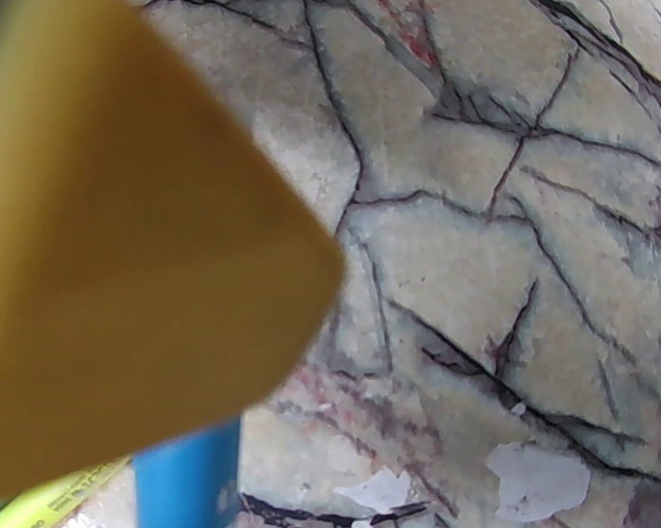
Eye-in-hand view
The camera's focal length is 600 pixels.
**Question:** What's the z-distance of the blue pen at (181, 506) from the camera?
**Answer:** 6.9 cm

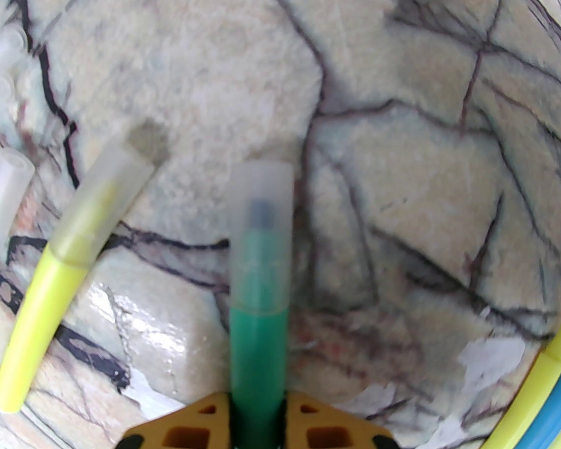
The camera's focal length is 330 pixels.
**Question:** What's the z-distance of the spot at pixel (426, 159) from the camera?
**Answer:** 8.6 cm

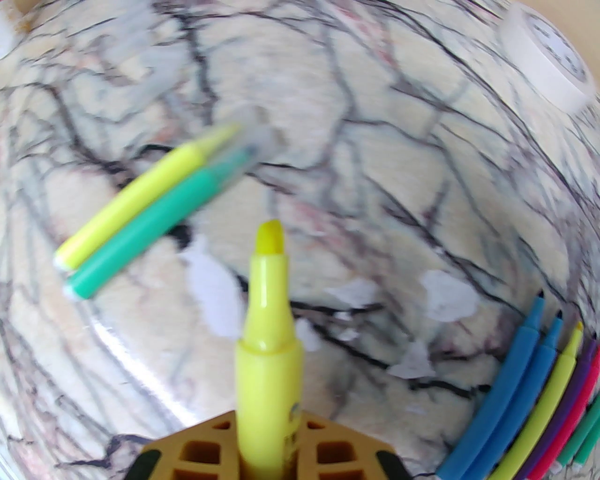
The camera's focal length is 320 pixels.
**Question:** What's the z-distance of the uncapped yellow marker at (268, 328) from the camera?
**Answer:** 6.4 cm

